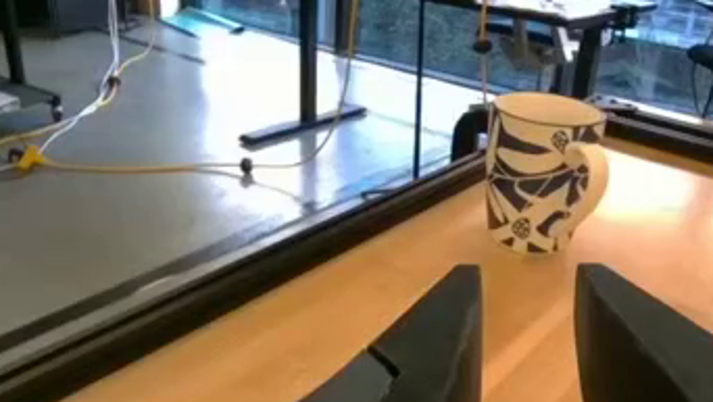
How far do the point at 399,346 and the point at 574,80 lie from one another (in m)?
2.396

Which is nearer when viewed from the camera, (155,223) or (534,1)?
(534,1)

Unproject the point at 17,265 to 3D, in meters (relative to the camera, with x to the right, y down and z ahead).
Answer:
(-0.975, 0.186, 2.120)

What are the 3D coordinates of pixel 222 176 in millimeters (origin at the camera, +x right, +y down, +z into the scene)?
(-512, -100, 2727)

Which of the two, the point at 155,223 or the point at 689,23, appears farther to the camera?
the point at 689,23

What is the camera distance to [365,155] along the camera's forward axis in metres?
2.970

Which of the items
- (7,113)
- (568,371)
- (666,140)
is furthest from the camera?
(7,113)

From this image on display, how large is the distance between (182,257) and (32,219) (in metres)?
0.575

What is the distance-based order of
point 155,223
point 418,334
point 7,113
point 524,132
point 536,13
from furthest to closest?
1. point 7,113
2. point 155,223
3. point 536,13
4. point 524,132
5. point 418,334

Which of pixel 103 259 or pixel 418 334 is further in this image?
pixel 103 259

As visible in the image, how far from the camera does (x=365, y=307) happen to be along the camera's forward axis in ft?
1.463

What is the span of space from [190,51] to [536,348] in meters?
4.205

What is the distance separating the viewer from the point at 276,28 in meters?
4.511

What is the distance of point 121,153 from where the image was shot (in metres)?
2.877

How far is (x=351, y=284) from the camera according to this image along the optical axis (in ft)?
1.541

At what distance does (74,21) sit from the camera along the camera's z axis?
13.826ft

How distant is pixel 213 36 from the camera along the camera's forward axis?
15.217ft

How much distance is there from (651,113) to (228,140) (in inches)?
95.87

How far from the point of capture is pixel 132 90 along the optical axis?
363.5cm

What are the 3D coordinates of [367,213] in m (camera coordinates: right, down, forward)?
(0.011, 0.009, 0.532)

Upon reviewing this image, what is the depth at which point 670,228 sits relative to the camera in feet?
1.851

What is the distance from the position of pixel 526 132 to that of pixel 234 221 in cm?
199.3

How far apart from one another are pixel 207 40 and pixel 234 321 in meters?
4.341
